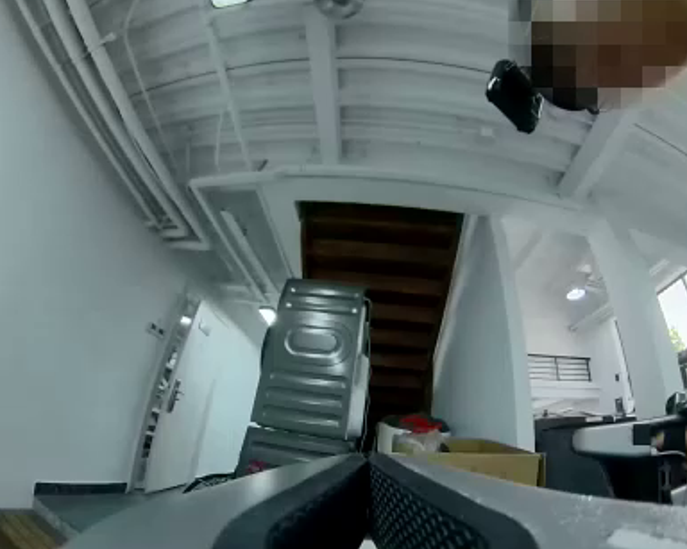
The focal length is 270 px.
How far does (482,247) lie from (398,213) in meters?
0.695

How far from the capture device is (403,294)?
2.324 metres

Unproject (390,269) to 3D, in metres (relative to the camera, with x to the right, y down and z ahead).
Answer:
(0.401, -0.050, 2.283)

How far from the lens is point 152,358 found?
2.205 meters

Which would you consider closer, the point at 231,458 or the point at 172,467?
the point at 172,467

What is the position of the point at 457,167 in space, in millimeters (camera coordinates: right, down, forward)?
(787, -786, 1797)

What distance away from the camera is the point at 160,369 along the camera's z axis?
223.5 cm

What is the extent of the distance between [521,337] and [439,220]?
1.122 meters

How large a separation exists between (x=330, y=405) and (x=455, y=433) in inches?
50.28

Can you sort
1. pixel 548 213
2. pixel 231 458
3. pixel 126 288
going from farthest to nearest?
pixel 231 458 → pixel 126 288 → pixel 548 213

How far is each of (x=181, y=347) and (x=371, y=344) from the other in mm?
1899

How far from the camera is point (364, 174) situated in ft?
5.628

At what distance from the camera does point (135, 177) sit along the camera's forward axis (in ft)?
6.037

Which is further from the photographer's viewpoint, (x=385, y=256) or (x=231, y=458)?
(x=231, y=458)

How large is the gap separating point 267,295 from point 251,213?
1168 mm

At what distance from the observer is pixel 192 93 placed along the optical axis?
158.9 cm

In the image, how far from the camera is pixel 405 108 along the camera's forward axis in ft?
5.072

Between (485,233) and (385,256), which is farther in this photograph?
(385,256)

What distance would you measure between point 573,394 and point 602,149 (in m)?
7.256

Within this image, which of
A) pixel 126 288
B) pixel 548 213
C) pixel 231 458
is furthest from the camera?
pixel 231 458

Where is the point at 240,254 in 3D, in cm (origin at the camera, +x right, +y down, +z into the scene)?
(-98.9, -20.3, 257.0)

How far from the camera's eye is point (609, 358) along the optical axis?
5.151 meters

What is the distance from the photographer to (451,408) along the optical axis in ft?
6.553
